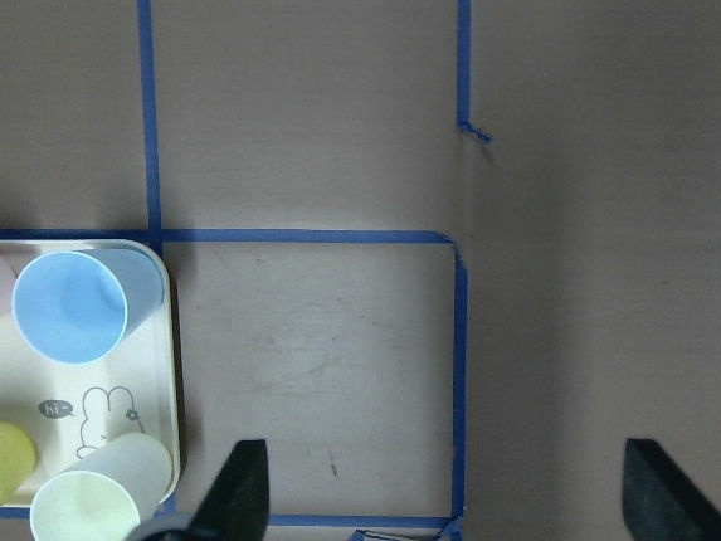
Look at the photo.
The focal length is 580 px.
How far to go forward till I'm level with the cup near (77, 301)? 275 mm
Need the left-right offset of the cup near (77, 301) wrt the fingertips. left: 261 mm
